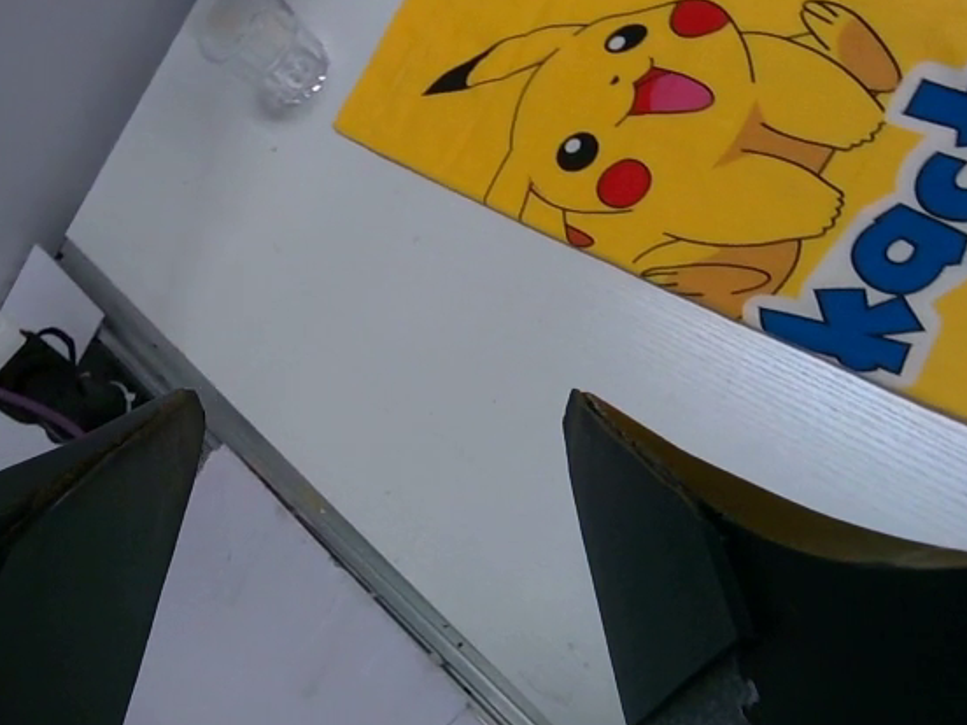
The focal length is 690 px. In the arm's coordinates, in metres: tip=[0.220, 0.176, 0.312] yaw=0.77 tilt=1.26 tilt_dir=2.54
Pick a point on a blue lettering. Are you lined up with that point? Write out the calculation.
Blue lettering: pixel (850, 333)
Going straight down, the gripper lands at: (668, 498)
Gap right in the image ~ 0.103 m
Gap up in the image ~ 0.082 m
Image right, in the arm's axes = (cos(yaw), sin(yaw)) = (cos(0.77), sin(0.77)) = (0.718, 0.696)
Image up, in the arm's axes = (-sin(yaw), cos(yaw)) = (-0.696, 0.718)
Move = gap right * image right + gap up * image up = 0.103 * (0.718, 0.696) + 0.082 * (-0.696, 0.718) = (0.017, 0.131) m
Goal = tip + move = (0.220, 0.176) + (0.017, 0.131) = (0.237, 0.307) m
Distance to move = sqrt(0.017**2 + 0.131**2) = 0.132 m
Lined up (within 0.02 m)? 0.132 >= 0.02, so no
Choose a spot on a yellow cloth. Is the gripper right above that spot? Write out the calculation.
Yellow cloth: pixel (713, 90)
Going straight down, the gripper lands at: (668, 498)
Gap right in the image ~ 0.056 m
Gap up in the image ~ 0.251 m
Image right, in the arm's axes = (cos(yaw), sin(yaw)) = (cos(0.77), sin(0.77)) = (0.718, 0.696)
Image up, in the arm's axes = (-sin(yaw), cos(yaw)) = (-0.696, 0.718)
Move = gap right * image right + gap up * image up = 0.056 * (0.718, 0.696) + 0.251 * (-0.696, 0.718) = (-0.134, 0.219) m
Goal = tip + move = (0.220, 0.176) + (-0.134, 0.219) = (0.086, 0.395) m
Distance to move = sqrt((-0.134)**2 + 0.219**2) = 0.257 m
Lined up (within 0.02 m)? 0.257 >= 0.02, so no
